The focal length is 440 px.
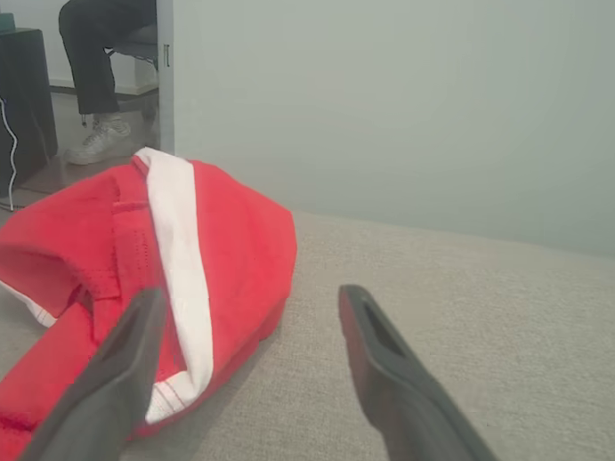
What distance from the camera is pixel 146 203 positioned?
0.263 meters

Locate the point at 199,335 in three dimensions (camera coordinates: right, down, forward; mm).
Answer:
(-54, 53, 213)

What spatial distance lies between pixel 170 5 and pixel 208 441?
67.7 centimetres

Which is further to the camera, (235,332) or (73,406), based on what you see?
(235,332)

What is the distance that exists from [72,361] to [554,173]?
764mm

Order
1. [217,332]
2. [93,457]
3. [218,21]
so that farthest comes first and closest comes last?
[218,21], [217,332], [93,457]

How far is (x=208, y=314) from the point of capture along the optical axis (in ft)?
0.740

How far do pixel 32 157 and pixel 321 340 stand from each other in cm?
149.2

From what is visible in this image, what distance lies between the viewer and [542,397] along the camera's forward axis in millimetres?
283

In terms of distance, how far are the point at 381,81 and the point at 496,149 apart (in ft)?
0.707

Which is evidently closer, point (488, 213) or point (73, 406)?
point (73, 406)

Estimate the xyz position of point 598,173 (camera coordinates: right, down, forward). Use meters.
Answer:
(0.461, -0.090, 0.747)

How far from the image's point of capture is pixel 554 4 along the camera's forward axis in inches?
25.34

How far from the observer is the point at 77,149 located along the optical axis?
1.596m

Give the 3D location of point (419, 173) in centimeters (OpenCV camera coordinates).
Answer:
(18.7, -9.7, 77.3)

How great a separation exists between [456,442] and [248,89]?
72.8 centimetres

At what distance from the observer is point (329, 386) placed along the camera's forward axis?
10.65 inches

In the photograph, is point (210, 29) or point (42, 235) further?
point (210, 29)

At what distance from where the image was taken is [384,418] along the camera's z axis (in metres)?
0.079

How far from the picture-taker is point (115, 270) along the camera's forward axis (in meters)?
0.257

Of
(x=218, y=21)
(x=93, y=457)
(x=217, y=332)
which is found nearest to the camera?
(x=93, y=457)

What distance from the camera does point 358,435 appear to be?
0.244 meters

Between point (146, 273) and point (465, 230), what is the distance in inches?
26.44
